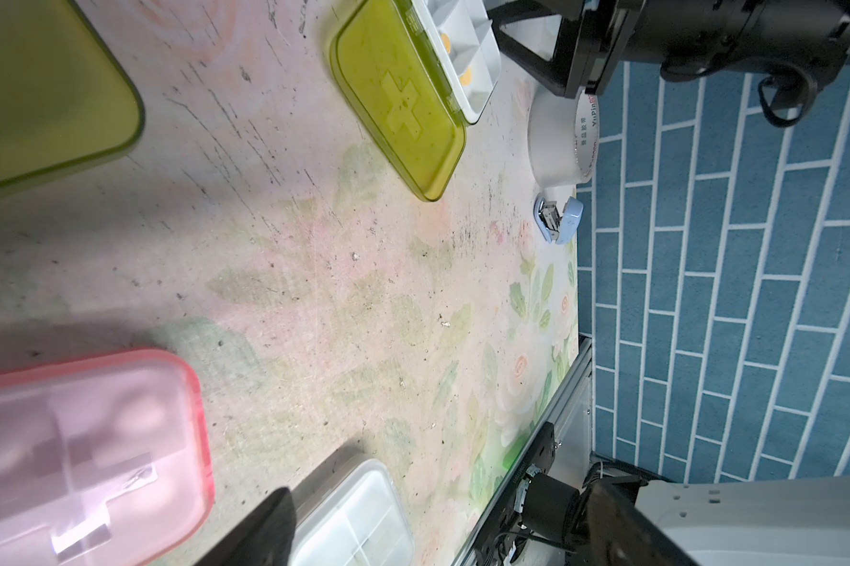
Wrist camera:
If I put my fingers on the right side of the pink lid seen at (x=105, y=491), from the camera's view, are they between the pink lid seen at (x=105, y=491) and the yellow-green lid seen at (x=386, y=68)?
Yes.
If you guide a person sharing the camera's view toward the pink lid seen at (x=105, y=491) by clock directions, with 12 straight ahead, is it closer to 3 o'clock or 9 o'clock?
9 o'clock.
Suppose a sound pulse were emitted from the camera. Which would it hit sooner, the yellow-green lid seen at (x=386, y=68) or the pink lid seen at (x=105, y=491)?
The pink lid.
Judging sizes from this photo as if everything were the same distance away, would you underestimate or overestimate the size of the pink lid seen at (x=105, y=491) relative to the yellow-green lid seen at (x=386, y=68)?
Overestimate.
